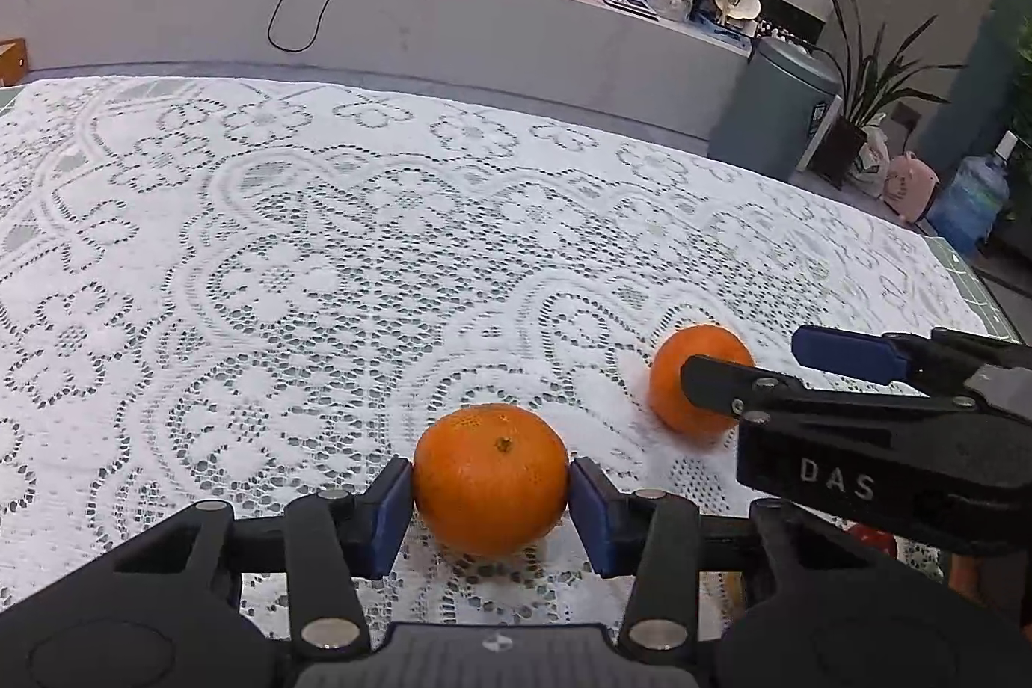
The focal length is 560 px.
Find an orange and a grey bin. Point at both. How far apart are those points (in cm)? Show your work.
Orange: pixel (491, 468), depth: about 14.1 cm
Grey bin: pixel (786, 90), depth: about 117.6 cm
Gap in the image plane: about 98.9 cm
Depth gap = 117.6 - 14.1 = 103.5 cm
Total distance = sqrt(gap in the image plane^2 + depth gap^2) = sqrt(98.9^2 + 103.5^2) = 143.2 cm
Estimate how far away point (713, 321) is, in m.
0.289
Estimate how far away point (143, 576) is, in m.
0.063
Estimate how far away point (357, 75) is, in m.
1.280
